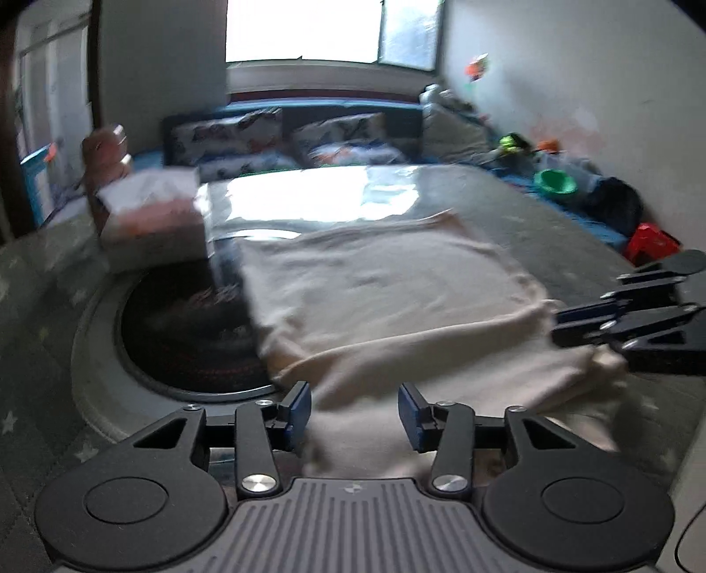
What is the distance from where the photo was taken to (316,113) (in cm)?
168.6

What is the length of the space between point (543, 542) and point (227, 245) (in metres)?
0.377

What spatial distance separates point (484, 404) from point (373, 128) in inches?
79.21

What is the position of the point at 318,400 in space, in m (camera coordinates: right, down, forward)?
(-0.022, 0.051, 0.181)

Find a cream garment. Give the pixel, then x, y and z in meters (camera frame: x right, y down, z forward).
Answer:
(388, 287), at (0.029, -0.022, 0.297)

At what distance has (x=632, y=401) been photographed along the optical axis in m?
0.205

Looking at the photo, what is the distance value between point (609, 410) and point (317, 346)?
0.231 meters

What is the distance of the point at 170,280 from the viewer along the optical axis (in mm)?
293

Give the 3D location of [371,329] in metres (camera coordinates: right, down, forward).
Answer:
(0.011, 0.014, 0.252)

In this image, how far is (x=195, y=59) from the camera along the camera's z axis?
1.256 m

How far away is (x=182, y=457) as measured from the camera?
64 mm

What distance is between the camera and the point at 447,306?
0.279m

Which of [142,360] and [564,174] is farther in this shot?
[564,174]

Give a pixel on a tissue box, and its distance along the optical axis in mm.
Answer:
[154, 216], 278 mm

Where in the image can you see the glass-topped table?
[551,212]

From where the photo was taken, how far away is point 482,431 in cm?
9.1

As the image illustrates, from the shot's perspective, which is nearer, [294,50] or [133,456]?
[133,456]

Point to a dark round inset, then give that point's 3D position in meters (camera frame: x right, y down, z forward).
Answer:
(185,325), at (-0.144, 0.012, 0.248)

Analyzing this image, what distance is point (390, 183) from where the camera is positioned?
543mm

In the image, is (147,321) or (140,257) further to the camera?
(140,257)

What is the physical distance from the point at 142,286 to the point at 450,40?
11.258 ft
